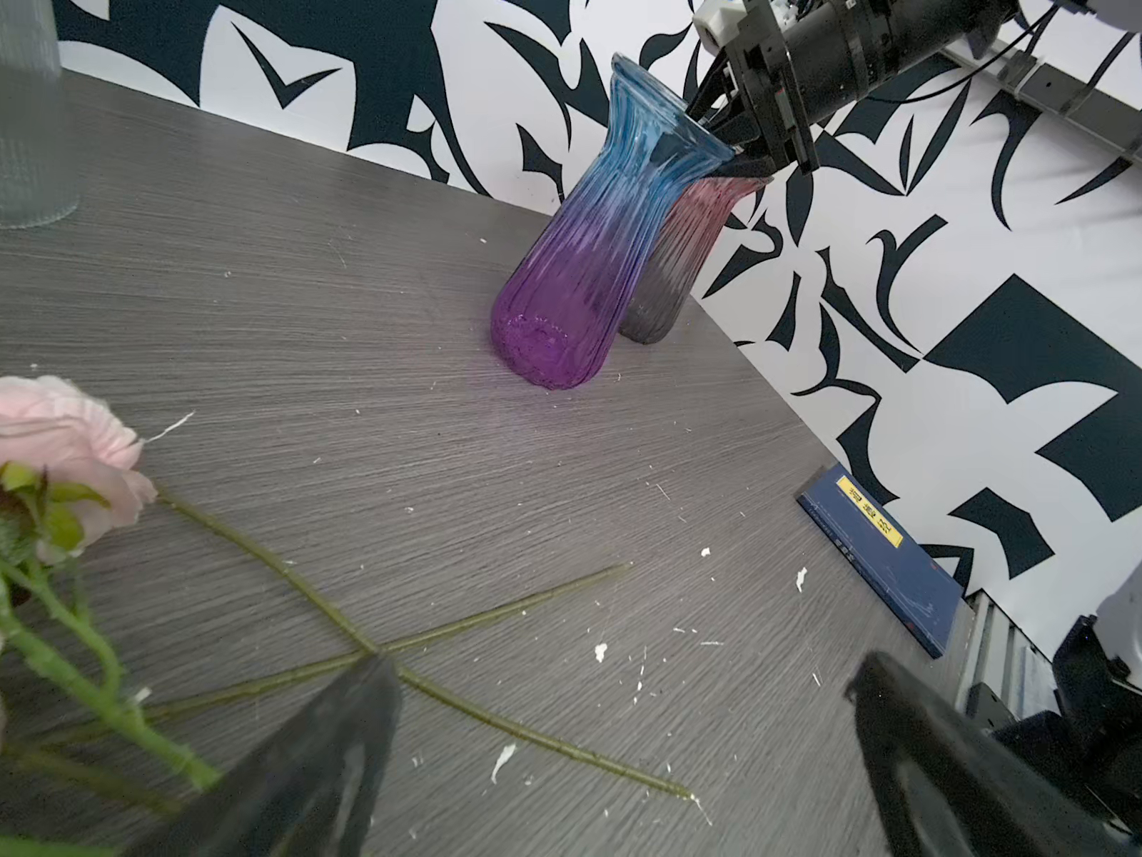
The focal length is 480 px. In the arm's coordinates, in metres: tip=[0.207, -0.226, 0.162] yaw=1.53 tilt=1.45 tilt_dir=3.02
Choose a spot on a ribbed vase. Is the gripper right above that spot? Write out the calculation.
Ribbed vase: at (585, 259)
Spot straight below the gripper: below the image
Gap right in the image ≈ -0.004 m
Gap up in the image ≈ 0.305 m
Image right, in the arm's axes = (cos(yaw), sin(yaw)) = (cos(1.53), sin(1.53)) = (0.041, 0.999)
Image up, in the arm's axes = (-sin(yaw), cos(yaw)) = (-0.999, 0.041)
Move = gap right * image right + gap up * image up = -0.004 * (0.041, 0.999) + 0.305 * (-0.999, 0.041) = (-0.305, 0.009) m
New position = tip + move = (0.207, -0.226) + (-0.305, 0.009) = (-0.098, -0.217) m
Length of the move = sqrt((-0.305)^2 + 0.009^2) = 0.305 m
Lined up (within 0.02 m)? 0.305 >= 0.02, so no
